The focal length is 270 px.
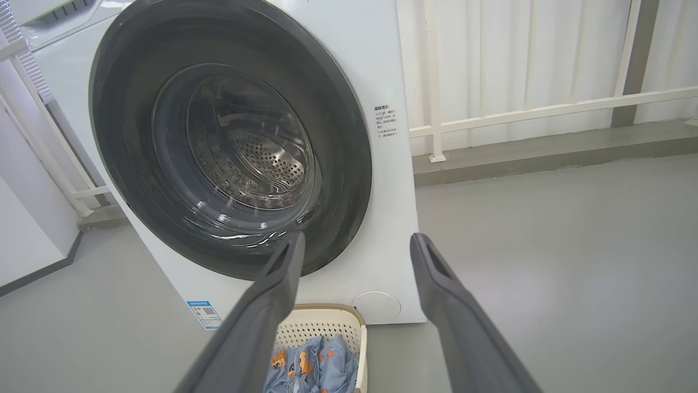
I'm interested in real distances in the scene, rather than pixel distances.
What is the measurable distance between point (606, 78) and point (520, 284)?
0.991m

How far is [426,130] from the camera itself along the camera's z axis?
1.231m

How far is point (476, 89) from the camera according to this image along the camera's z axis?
1.158m

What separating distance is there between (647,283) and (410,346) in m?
0.549

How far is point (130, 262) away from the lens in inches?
44.59

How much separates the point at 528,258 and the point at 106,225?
6.350 feet

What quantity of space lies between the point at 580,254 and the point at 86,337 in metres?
1.425

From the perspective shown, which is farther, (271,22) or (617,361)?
(617,361)

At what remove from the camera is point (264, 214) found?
554 millimetres

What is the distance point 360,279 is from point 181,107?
0.455 metres

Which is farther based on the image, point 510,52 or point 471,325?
point 510,52

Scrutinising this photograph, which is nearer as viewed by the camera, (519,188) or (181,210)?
(181,210)

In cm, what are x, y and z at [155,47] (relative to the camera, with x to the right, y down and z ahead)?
(-26.6, -20.5, 37.0)

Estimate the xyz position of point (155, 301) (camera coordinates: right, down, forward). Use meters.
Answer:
(-0.626, 0.349, 0.877)

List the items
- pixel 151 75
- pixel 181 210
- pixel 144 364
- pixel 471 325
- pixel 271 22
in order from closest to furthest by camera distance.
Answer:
pixel 471 325 < pixel 271 22 < pixel 151 75 < pixel 181 210 < pixel 144 364

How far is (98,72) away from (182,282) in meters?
0.451

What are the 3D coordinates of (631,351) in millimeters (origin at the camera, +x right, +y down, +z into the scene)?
(517, 284, 461)

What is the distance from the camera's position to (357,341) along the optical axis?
0.540 metres

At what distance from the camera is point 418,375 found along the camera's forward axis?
0.516 meters

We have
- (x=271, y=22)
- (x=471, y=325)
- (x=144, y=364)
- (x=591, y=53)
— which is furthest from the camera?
(x=591, y=53)

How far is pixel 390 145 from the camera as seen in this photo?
41.4 centimetres

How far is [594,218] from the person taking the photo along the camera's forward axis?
2.623 feet

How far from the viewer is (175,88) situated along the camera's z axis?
0.425 meters
